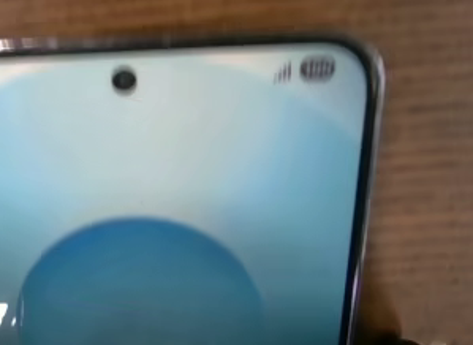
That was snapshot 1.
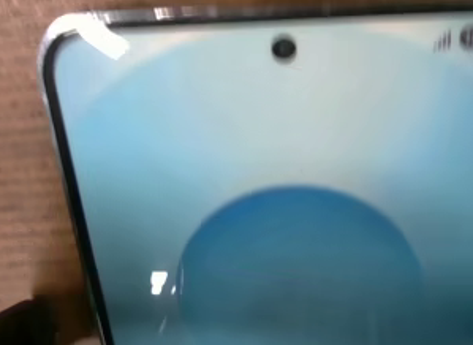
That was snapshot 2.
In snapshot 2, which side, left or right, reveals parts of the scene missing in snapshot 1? left
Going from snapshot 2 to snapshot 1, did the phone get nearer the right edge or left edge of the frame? left edge
